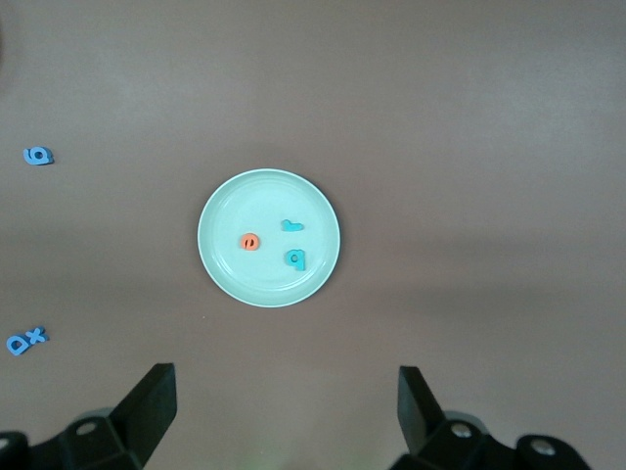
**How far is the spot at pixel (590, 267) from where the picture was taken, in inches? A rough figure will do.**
22 in

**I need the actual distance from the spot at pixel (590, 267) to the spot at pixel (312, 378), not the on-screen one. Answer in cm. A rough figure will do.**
46 cm

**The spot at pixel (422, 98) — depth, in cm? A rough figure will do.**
51 cm

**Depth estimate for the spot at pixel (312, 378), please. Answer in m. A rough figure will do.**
0.61 m

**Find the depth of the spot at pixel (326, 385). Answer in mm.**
608 mm

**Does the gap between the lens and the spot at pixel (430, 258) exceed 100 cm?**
No

